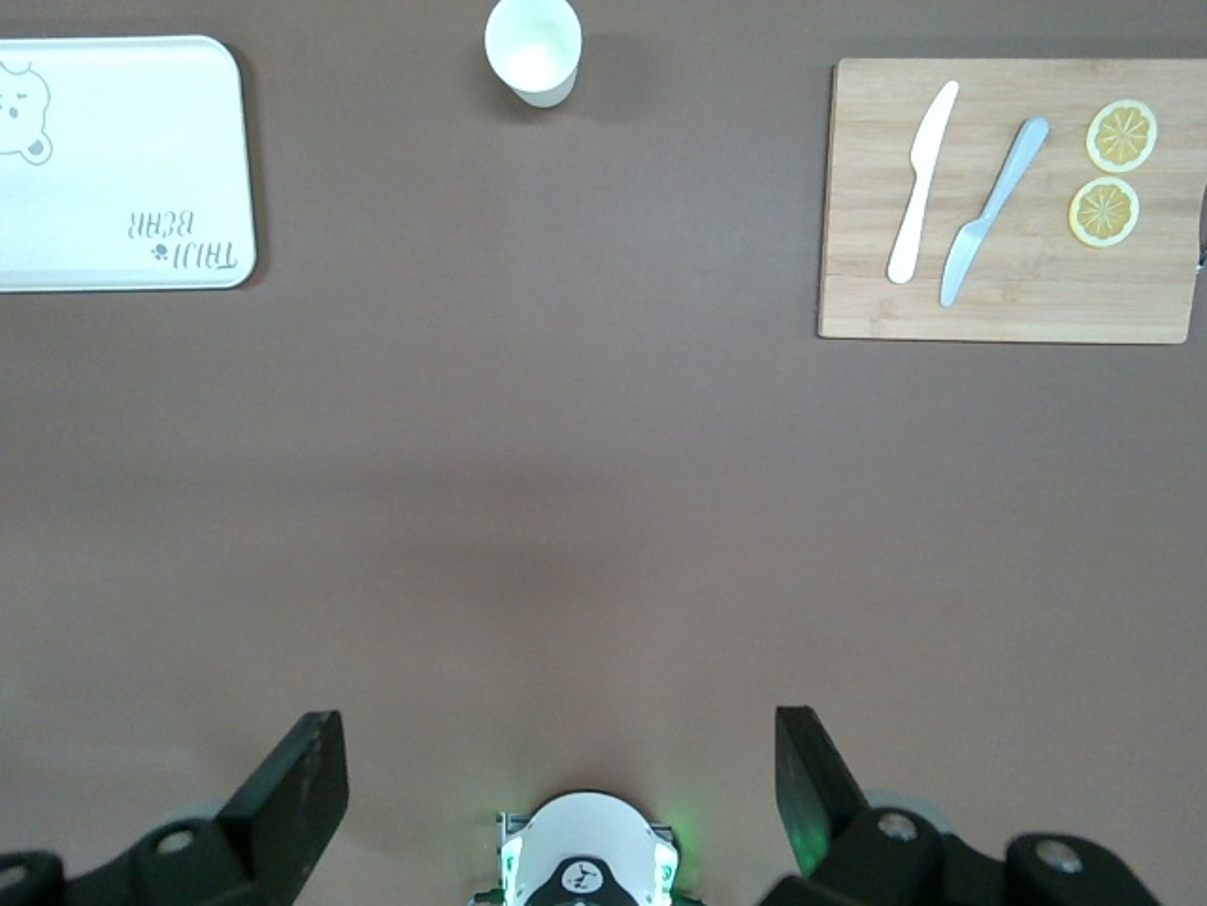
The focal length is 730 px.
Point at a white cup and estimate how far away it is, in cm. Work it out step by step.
Location: (534, 36)
Opposite edges: (487, 53), (579, 53)
Apparent size = 579 - 487 = 92 px
Actual size ≈ 7.4 cm
Distance from the camera = focal length · actual size / apparent size = 730 · 7.4 / 92 = 58.7 cm
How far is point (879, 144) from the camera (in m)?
0.639
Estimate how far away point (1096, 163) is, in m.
0.631
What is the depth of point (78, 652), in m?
0.774
